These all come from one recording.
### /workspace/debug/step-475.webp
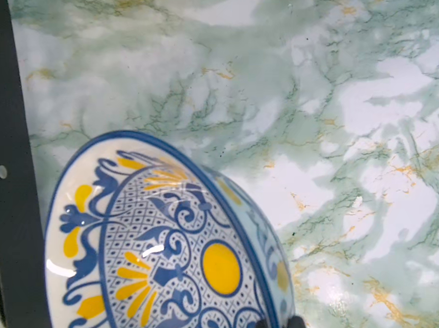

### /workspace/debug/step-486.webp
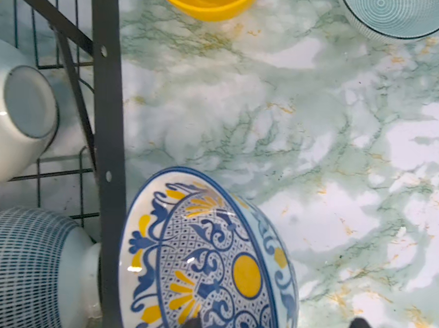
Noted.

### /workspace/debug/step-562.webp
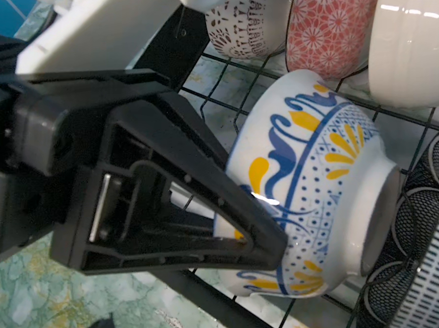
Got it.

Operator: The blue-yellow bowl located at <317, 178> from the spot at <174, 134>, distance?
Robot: 0.061 m
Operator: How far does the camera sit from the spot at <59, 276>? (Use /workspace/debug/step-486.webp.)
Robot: 0.232 m
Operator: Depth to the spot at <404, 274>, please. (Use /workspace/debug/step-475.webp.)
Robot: 0.276 m
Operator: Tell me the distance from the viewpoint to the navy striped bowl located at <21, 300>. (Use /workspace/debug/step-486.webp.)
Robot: 0.217 m
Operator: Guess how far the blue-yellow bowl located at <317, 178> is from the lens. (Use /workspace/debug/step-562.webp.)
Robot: 0.134 m
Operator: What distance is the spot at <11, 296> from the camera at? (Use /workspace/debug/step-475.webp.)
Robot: 0.225 m
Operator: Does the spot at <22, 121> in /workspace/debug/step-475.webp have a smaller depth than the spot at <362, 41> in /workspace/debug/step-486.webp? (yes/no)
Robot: yes
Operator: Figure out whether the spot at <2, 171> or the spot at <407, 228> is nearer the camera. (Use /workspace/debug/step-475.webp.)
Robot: the spot at <2, 171>
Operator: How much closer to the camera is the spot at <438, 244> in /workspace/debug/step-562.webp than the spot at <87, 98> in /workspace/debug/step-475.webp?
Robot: 0.173 m
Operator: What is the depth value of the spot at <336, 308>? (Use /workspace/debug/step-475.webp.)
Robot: 0.278 m
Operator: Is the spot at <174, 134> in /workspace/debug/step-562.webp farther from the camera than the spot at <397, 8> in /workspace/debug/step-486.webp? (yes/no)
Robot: no
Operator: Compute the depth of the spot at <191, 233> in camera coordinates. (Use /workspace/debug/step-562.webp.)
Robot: 0.153 m
